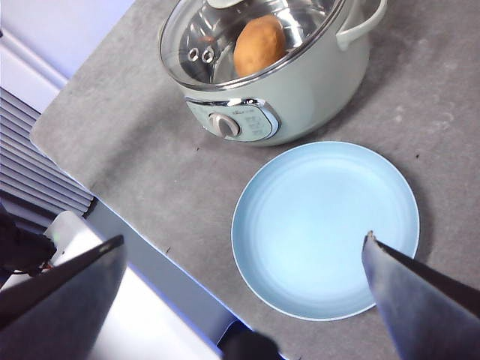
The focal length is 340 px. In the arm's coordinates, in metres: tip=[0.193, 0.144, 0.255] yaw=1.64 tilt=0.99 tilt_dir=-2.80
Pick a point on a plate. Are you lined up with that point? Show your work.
Plate: pixel (322, 224)
Spot straight below the gripper: (340, 335)
Offset right in the picture ~ -0.002 m
Offset up in the picture ~ 0.112 m
Picture right, in the arm's axes = (cos(yaw), sin(yaw)) = (cos(1.64), sin(1.64)) = (-0.069, 0.998)
Picture up, in the arm's axes = (-sin(yaw), cos(yaw)) = (-0.998, -0.069)
Move = offset right * picture right + offset up * picture up = -0.002 * (-0.069, 0.998) + 0.112 * (-0.998, -0.069) = (-0.112, -0.010) m
New position = tip + move = (0.193, 0.144) + (-0.112, -0.010) = (0.081, 0.134) m
Distance to move = sqrt((-0.112)**2 + (-0.010)**2) = 0.112 m
Lined up (within 0.02 m)? 0.112 >= 0.02, so no
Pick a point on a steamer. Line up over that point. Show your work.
Steamer: pixel (299, 90)
Spot straight below the gripper: (340, 335)
Offset right in the picture ~ 0.005 m (as if seen from straight overhead; perspective puts the point's pixel left of the landing spot)
Offset up in the picture ~ 0.223 m
Picture right, in the arm's axes = (cos(yaw), sin(yaw)) = (cos(1.64), sin(1.64)) = (-0.069, 0.998)
Picture up, in the arm's axes = (-sin(yaw), cos(yaw)) = (-0.998, -0.069)
Move = offset right * picture right + offset up * picture up = 0.005 * (-0.069, 0.998) + 0.223 * (-0.998, -0.069) = (-0.223, -0.010) m
New position = tip + move = (0.193, 0.144) + (-0.223, -0.010) = (-0.030, 0.134) m
Distance to move = sqrt((-0.223)**2 + (-0.010)**2) = 0.223 m
Already lined up (within 0.02 m)? 0.223 >= 0.02, so no
